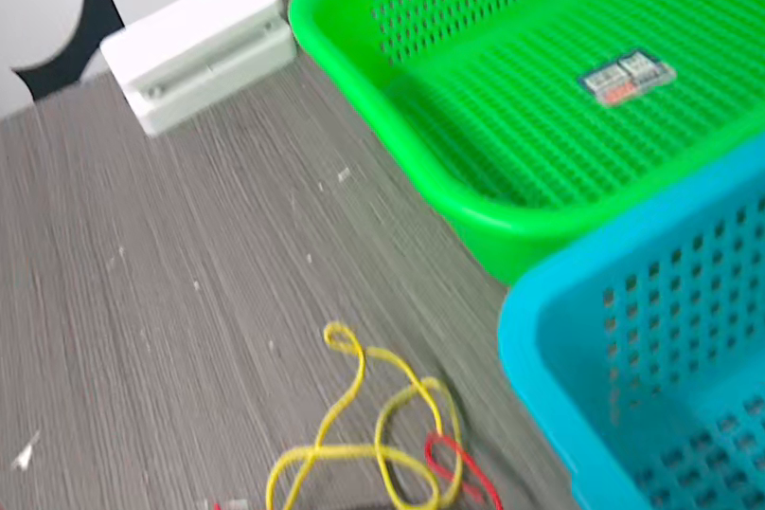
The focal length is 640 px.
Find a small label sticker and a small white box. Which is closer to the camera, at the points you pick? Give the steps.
Small label sticker: at (640, 72), depth ≈ 41.8 cm
Small white box: at (211, 45), depth ≈ 47.7 cm
Depths: 41.8 < 47.7
Closer: small label sticker
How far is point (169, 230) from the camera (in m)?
0.431
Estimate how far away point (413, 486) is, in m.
0.290
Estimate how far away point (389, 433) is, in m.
0.309
